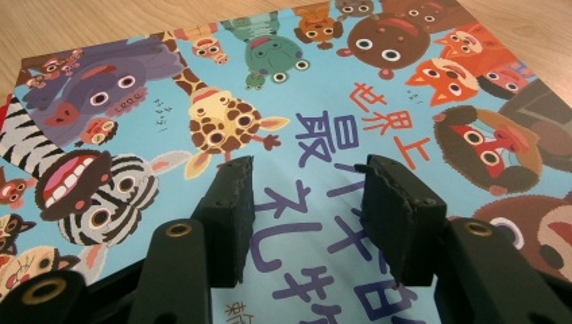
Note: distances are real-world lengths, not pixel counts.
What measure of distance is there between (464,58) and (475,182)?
75 mm

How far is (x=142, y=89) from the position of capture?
0.487 ft

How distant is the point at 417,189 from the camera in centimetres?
7.2

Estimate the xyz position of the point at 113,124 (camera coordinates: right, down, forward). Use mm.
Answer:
(-81, -17, 137)

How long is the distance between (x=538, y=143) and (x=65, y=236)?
193 mm

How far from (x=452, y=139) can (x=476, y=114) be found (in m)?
0.02

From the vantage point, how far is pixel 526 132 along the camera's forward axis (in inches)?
4.93

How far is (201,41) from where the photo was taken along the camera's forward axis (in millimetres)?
167

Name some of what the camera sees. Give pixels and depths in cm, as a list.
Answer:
- cover [324,101]: 13.9 cm

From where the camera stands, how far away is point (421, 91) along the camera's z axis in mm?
141

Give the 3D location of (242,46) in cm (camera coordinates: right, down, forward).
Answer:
(-2.4, -6.4, 16.3)

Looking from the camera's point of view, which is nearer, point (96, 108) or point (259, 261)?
point (259, 261)

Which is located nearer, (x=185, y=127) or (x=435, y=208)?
(x=435, y=208)

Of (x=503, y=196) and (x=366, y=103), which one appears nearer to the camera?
(x=503, y=196)

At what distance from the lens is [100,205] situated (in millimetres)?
115

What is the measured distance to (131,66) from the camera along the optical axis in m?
0.16

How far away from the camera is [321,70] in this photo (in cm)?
15.0

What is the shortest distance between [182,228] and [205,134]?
0.07 m
